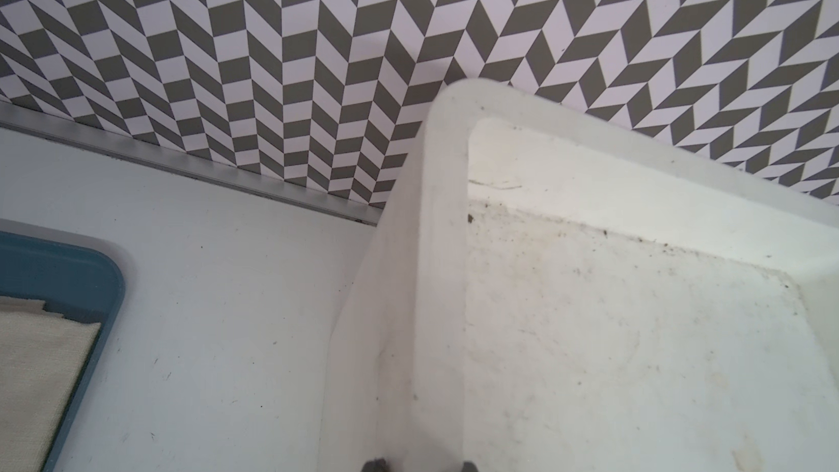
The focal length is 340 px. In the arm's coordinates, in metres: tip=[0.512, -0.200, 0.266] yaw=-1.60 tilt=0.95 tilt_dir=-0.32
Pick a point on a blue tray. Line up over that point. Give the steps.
Blue tray: pixel (23, 261)
Where the gripper would land: (406, 466)
Error right in the image ≈ -0.238 m
Error up in the image ≈ 0.130 m
Image right, in the arm's axes = (cos(yaw), sin(yaw)) = (cos(-1.60), sin(-1.60)) = (-0.029, -1.000)
Image up, in the arm's axes = (-sin(yaw), cos(yaw)) = (1.000, -0.029)
Move = error right × image right + error up × image up = -0.238 × (-0.029, -1.000) + 0.130 × (1.000, -0.029) = (0.137, 0.234) m
Target = tip + move = (0.512, -0.200) + (0.137, 0.234) = (0.649, 0.034) m
Length of the move = √(0.137² + 0.234²) = 0.271 m
Lined up to begin with (within 0.02 m)? 0.271 ≥ 0.02, so no
